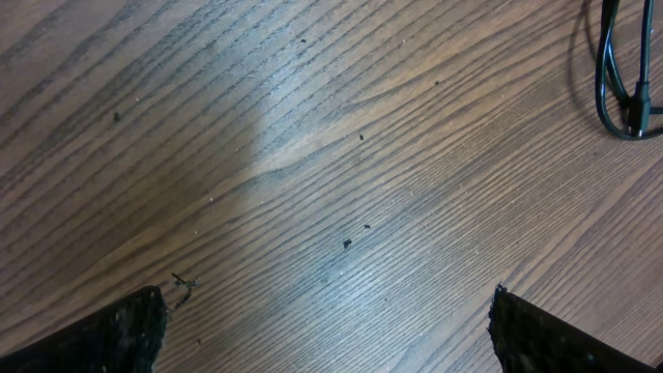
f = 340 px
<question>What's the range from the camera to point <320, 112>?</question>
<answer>18.3 cm from the camera.</answer>
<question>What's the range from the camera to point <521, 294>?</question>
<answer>25.3 cm from the camera.</answer>
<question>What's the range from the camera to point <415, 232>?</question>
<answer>21.5 cm from the camera.</answer>
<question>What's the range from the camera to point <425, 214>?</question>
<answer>21.4 cm from the camera.</answer>
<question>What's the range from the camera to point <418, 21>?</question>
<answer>18.7 cm from the camera.</answer>
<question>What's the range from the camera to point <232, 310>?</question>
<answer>19.2 cm from the camera.</answer>
